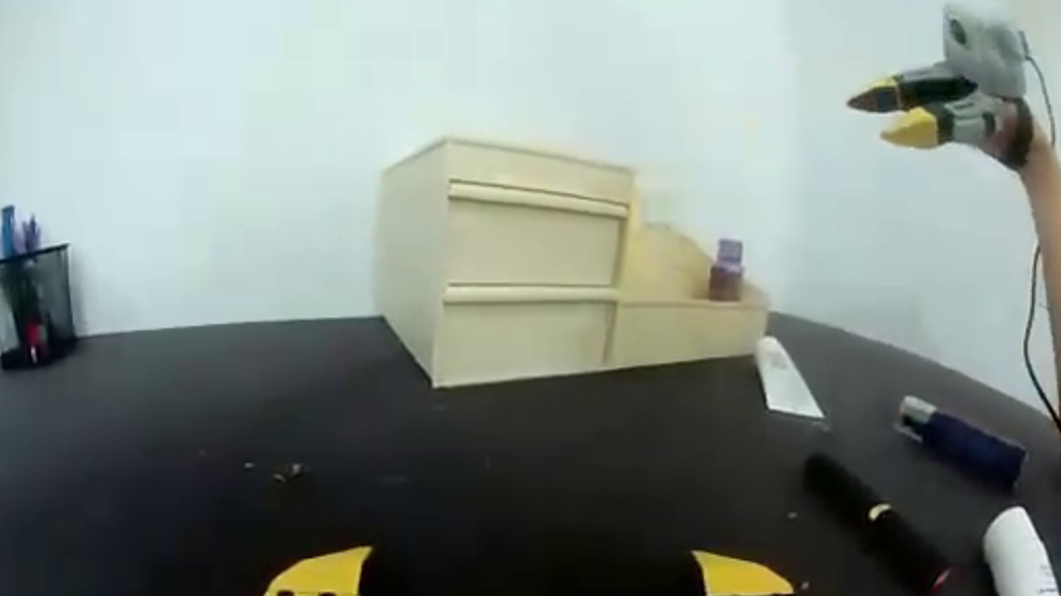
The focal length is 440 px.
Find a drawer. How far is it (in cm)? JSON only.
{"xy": [507, 235], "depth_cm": 25.5}
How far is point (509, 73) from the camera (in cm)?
41.4
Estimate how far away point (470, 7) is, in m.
0.37
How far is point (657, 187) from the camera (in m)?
0.55
